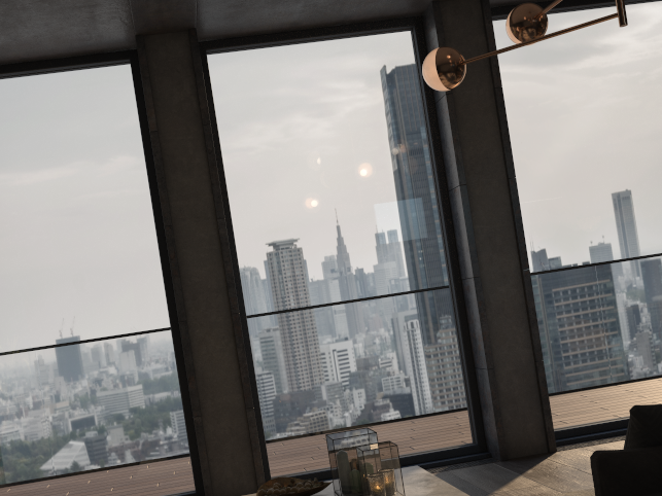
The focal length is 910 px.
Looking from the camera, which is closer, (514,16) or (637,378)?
(514,16)

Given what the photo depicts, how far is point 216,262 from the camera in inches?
225

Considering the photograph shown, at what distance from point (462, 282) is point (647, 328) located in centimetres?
137

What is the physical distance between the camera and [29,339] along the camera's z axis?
226 inches

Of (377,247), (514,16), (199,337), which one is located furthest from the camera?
(377,247)

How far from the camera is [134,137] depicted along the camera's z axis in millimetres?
5961

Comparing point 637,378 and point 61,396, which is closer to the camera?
point 61,396

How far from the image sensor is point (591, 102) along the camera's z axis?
648 centimetres

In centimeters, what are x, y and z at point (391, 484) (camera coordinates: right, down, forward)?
(25, 98, 371)

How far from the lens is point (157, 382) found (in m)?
5.84

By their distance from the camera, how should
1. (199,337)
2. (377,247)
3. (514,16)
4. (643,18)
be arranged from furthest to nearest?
1. (643,18)
2. (377,247)
3. (199,337)
4. (514,16)

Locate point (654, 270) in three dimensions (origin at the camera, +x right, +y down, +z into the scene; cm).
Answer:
(224, 16, 645)

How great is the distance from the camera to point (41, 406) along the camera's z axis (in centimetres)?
571

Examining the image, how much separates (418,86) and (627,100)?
58.4 inches

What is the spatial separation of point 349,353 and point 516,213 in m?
1.42

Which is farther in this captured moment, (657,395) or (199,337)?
(657,395)

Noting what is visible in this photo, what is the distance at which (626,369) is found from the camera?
6354mm

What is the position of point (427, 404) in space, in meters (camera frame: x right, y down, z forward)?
(0.65, 1.06, 6.11)

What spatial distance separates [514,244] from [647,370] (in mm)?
1371

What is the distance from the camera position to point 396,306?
614 cm

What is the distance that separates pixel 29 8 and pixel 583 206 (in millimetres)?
3802

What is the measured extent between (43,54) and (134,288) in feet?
5.20

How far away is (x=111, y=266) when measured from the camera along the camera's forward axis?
5.86m
